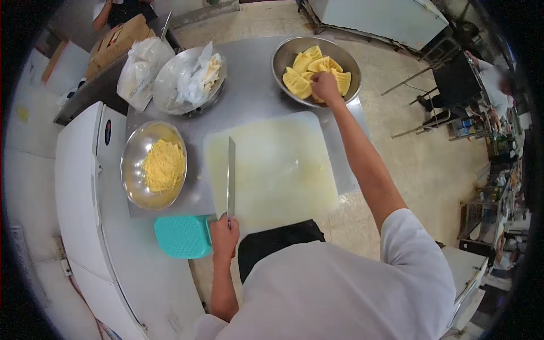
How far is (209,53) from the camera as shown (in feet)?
1.673

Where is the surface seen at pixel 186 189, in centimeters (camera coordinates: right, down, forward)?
(-30.6, 7.2, 57.1)

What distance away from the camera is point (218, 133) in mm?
554

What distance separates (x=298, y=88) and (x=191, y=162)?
1.472 feet

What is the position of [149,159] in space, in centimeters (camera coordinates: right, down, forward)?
(-44.2, -3.5, 51.3)

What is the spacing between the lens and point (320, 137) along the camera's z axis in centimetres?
53.6

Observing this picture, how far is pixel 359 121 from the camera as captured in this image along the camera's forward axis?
0.641m

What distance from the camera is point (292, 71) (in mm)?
550

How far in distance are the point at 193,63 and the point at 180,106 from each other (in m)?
0.188

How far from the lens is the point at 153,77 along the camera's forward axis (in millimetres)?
487

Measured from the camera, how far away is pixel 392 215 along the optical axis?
227 millimetres

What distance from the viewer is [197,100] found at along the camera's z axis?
1.693 ft

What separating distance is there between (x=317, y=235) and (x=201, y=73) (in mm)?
754

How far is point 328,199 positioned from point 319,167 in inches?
4.37

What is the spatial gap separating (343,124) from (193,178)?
1.630 ft

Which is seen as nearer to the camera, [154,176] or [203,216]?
[154,176]

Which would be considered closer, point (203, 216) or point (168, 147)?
point (168, 147)

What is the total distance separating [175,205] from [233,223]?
31.4cm

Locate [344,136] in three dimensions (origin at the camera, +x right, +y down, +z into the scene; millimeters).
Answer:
(172, -79, 384)

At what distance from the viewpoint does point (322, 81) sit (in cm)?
40.9
